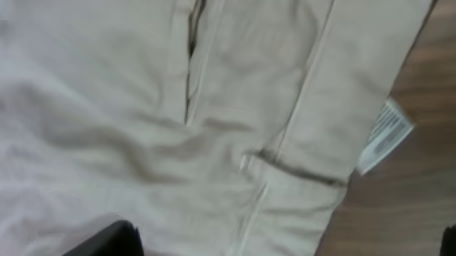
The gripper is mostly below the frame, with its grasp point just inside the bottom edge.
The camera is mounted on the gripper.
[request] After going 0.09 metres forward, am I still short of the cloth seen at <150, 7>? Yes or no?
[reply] yes
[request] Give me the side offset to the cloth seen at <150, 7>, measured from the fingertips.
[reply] Best guess: 8.1 centimetres left.
